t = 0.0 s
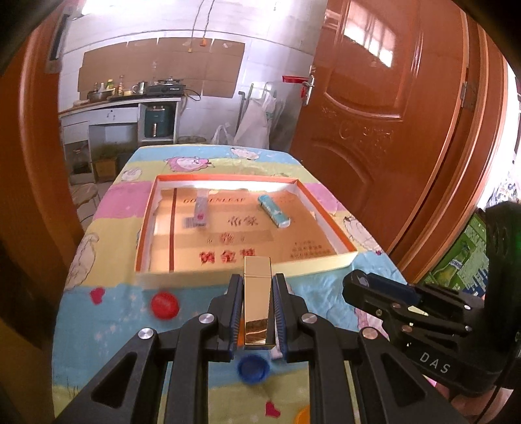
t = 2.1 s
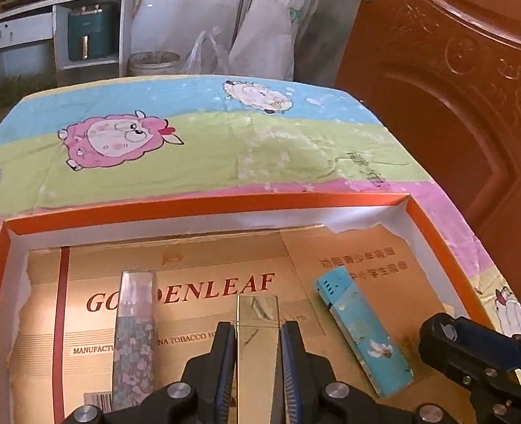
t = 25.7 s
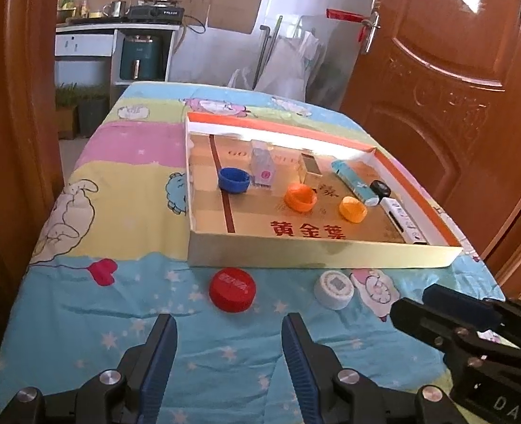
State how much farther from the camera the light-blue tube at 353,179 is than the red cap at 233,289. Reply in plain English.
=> How much farther the light-blue tube at 353,179 is than the red cap at 233,289 from the camera: 17.3 centimetres.
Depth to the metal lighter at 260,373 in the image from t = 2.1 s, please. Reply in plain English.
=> The estimated depth of the metal lighter at 260,373 in the image from t = 2.1 s from the camera is 10.0 centimetres.
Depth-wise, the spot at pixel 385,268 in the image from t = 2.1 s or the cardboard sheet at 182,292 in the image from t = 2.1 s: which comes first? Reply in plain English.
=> Of the two, the spot at pixel 385,268 in the image from t = 2.1 s and the cardboard sheet at 182,292 in the image from t = 2.1 s, the one nearest the camera is the cardboard sheet at 182,292 in the image from t = 2.1 s.
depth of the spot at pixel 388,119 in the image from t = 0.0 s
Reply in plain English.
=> The z-distance from the camera to the spot at pixel 388,119 in the image from t = 0.0 s is 51.2 centimetres.
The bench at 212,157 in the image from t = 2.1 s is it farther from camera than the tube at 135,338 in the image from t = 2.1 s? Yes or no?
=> yes
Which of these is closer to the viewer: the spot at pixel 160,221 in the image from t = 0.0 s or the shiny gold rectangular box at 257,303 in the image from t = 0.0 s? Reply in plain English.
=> Comparing the spot at pixel 160,221 in the image from t = 0.0 s with the shiny gold rectangular box at 257,303 in the image from t = 0.0 s, the nearer to the camera is the shiny gold rectangular box at 257,303 in the image from t = 0.0 s.
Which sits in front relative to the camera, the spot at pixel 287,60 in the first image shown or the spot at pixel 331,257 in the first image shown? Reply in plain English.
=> The nearer to the camera, of the spot at pixel 287,60 in the first image shown and the spot at pixel 331,257 in the first image shown, is the spot at pixel 331,257 in the first image shown.
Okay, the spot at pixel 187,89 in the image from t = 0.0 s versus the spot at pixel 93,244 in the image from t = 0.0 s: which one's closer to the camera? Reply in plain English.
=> Looking at the spot at pixel 187,89 in the image from t = 0.0 s and the spot at pixel 93,244 in the image from t = 0.0 s, the camera sits closer to the spot at pixel 93,244 in the image from t = 0.0 s.
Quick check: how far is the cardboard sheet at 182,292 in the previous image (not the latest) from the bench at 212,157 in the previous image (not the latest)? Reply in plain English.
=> The real-world distance between the cardboard sheet at 182,292 in the previous image (not the latest) and the bench at 212,157 in the previous image (not the latest) is approximately 14.2 centimetres.
